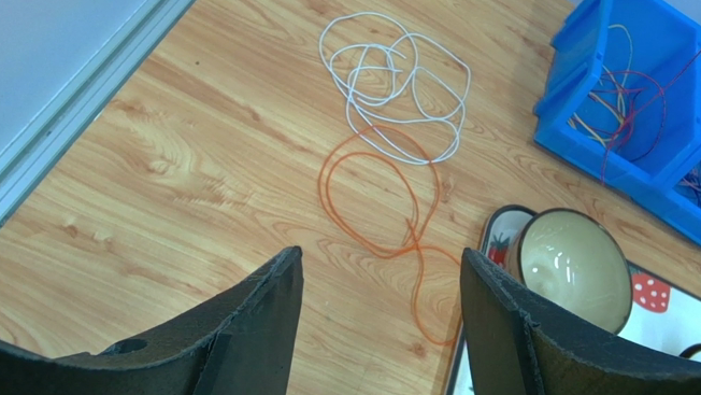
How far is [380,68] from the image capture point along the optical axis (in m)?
0.531

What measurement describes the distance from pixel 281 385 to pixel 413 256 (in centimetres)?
34.6

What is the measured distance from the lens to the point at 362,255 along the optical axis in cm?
43.9

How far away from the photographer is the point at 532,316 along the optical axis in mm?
87

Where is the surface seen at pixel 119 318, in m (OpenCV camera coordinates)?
(-0.175, 0.092, 0.365)

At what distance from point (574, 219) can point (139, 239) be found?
0.400 meters

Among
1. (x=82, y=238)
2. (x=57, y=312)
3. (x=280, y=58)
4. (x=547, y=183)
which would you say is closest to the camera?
(x=57, y=312)

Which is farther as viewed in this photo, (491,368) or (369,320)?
(369,320)

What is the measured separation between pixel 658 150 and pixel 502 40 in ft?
0.792

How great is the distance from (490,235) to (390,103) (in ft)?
0.593

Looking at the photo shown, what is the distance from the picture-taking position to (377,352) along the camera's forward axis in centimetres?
40.8

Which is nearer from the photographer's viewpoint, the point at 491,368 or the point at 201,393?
the point at 201,393

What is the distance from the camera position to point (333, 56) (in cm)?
51.9

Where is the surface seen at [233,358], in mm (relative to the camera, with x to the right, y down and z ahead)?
(-20, 28, 81)

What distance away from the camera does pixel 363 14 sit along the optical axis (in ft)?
1.826

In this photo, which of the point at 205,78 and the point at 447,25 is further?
the point at 447,25

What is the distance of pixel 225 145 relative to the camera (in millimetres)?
443

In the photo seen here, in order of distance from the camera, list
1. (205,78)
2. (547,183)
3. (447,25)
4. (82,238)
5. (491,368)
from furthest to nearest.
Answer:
(447,25), (547,183), (205,78), (82,238), (491,368)

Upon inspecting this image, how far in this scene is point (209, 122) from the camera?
44.8 centimetres

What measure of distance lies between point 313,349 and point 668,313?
42.0cm

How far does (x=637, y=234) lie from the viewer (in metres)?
0.551

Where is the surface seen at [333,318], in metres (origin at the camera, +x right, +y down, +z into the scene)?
(-0.014, 0.106, 0.409)

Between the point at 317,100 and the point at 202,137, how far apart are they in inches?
4.85
